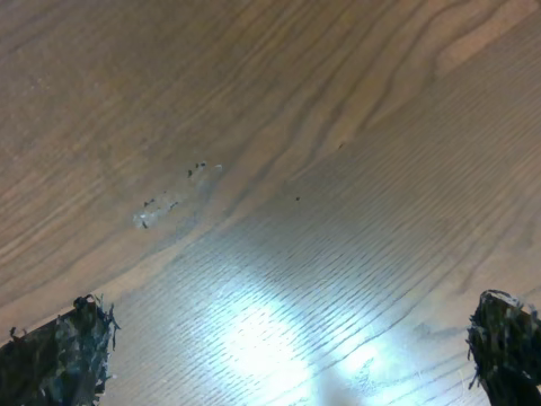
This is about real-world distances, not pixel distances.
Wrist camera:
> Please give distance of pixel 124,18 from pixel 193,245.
6.9 inches
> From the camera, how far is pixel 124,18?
10.4 inches
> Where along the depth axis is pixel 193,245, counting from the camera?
11.9 inches
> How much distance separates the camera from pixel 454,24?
11.3 inches
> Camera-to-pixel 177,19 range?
10.5 inches
